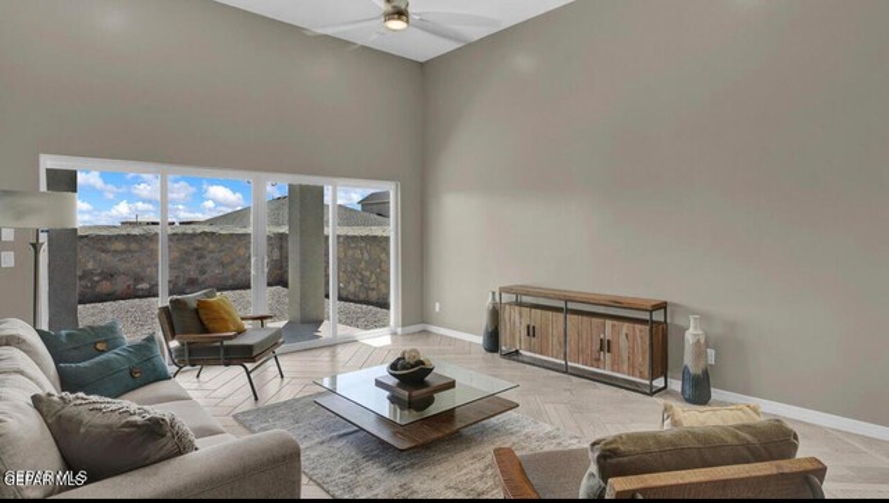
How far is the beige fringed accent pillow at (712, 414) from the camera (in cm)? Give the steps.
Opposite edges: (661, 415), (762, 415)
Physical size ≈ 33.1 cm
Size in the image = 762 − 661 = 101 px
Focal length ≈ 460 px
Depth = focal length × physical size / size in the image = 460 × 33.1 / 101 = 150.8 cm
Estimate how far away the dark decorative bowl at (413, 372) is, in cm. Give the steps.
Opposite edges: (386, 367), (433, 371)
Physical size ≈ 30.2 cm
Size in the image = √((433 − 386)² + (371 − 367)²) = 47 px
Depth = focal length × physical size / size in the image = 460 × 30.2 / 47 = 295.6 cm
